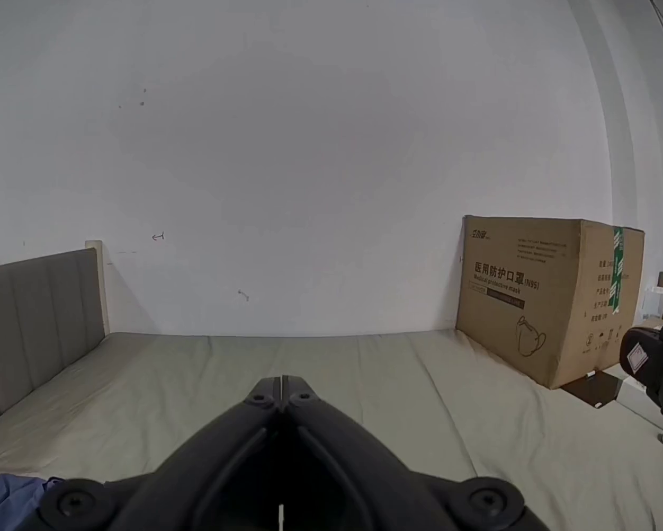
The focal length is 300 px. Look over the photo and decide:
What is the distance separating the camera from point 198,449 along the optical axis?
63mm

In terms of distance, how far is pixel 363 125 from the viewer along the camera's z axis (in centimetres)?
110.3

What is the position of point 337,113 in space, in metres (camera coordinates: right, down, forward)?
(0.040, -0.585, 1.076)

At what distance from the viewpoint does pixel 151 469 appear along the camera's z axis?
39.7cm

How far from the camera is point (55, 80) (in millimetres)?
782

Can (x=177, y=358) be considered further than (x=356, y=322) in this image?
No

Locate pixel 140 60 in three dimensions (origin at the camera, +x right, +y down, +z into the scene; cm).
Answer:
(-75.2, -85.9, 87.6)

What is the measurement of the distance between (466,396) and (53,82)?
6.564ft

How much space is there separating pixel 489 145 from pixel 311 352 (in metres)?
1.18

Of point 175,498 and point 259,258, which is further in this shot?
point 259,258

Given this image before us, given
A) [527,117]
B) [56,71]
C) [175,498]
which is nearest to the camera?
[175,498]

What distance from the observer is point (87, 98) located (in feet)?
2.77

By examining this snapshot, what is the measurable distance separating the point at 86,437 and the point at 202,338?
0.64 m

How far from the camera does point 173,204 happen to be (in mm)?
1002

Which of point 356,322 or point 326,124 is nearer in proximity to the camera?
point 326,124

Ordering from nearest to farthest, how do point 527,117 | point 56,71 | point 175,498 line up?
point 175,498 → point 56,71 → point 527,117

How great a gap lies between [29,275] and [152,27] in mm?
1125

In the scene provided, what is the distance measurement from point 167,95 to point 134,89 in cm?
15.9

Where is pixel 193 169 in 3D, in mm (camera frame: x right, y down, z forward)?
(-506, -361, 998)

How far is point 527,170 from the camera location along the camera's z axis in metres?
1.27

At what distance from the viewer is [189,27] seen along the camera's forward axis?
0.90 metres

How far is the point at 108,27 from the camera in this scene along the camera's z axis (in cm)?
80.1

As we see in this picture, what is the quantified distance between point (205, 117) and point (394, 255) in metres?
0.91
